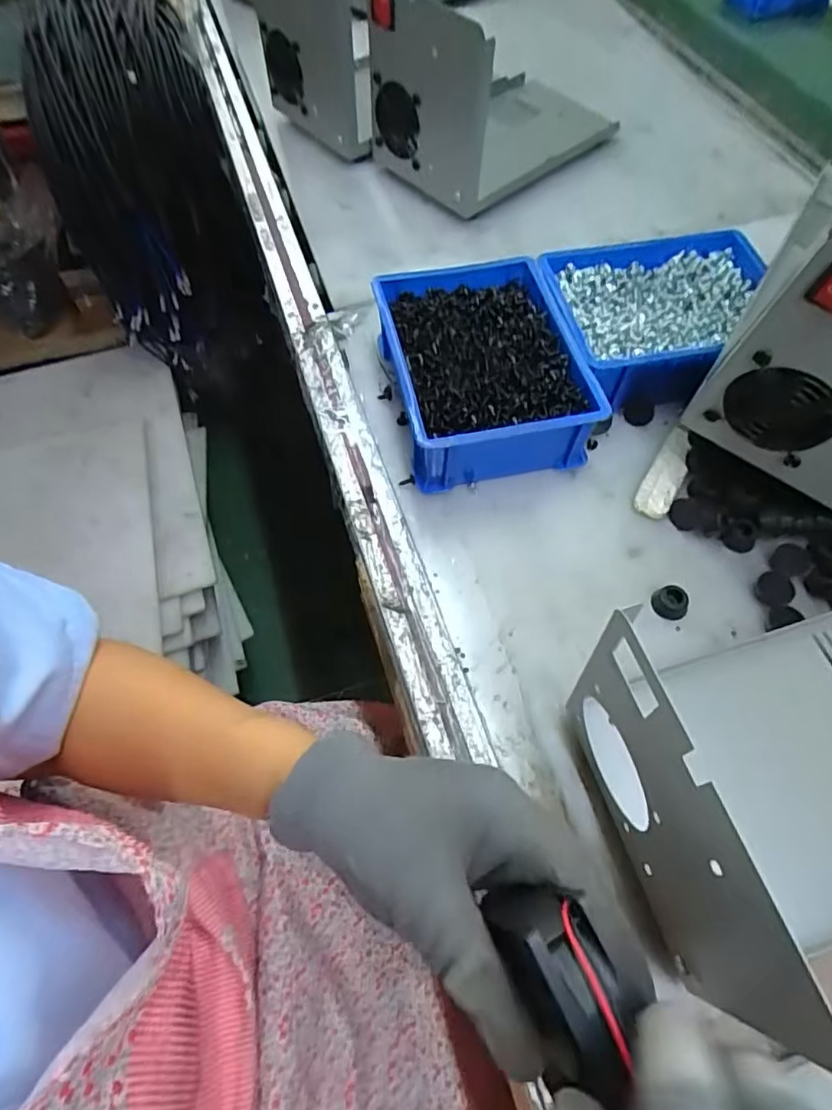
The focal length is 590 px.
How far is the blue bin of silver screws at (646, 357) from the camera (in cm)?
52.3
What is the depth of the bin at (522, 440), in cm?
49.6
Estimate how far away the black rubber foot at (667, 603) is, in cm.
41.9
